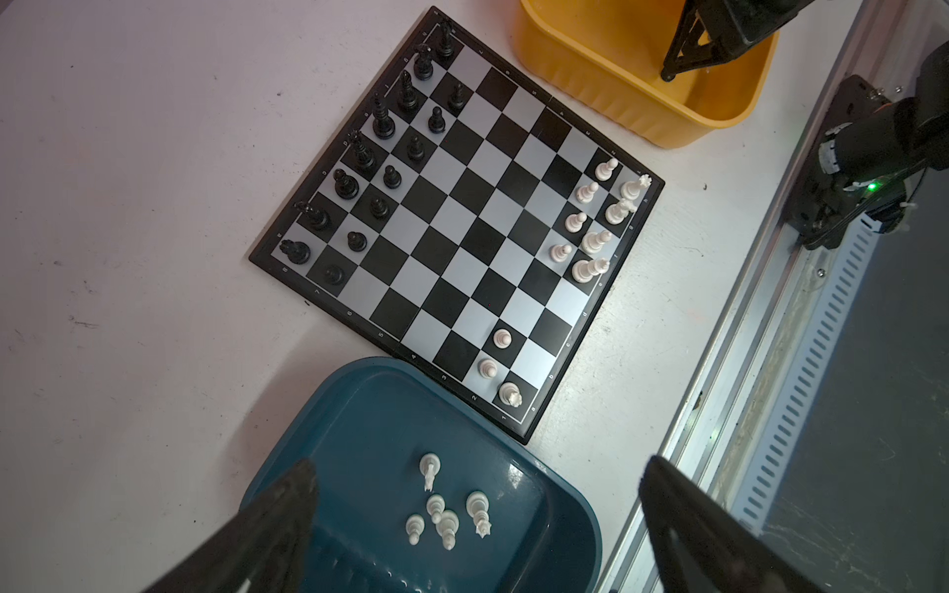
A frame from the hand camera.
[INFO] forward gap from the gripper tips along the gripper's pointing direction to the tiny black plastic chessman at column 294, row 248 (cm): 19.2
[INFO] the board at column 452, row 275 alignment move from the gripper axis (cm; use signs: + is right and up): -1.8, -3.5
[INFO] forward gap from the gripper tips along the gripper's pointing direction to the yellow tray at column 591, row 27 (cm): 37.3
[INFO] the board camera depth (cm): 30.1
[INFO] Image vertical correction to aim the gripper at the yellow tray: up
